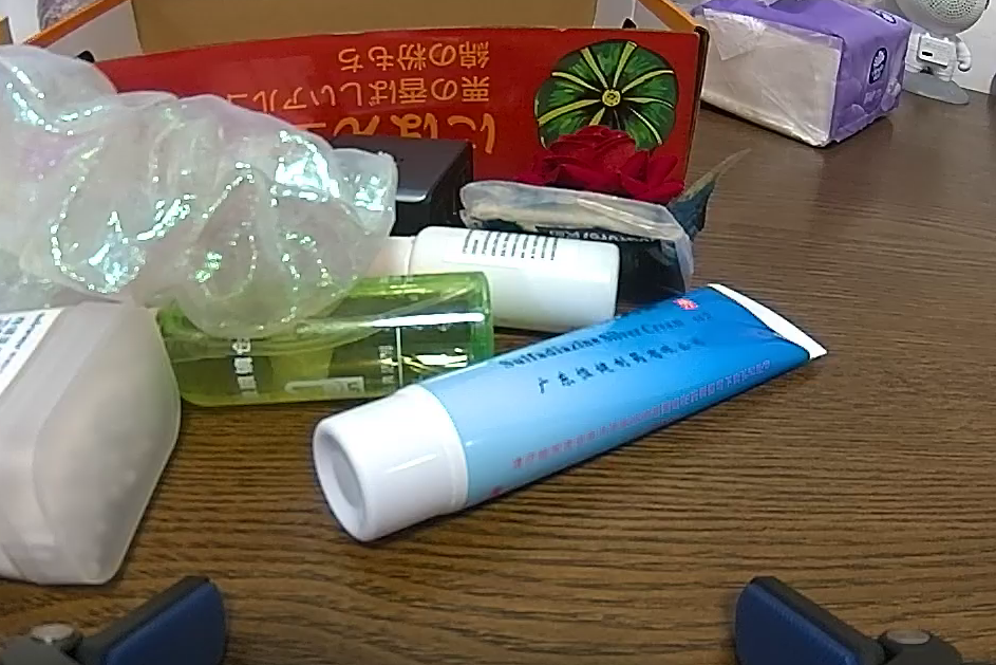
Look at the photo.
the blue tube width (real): 1.2 in.
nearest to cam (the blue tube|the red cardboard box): The blue tube.
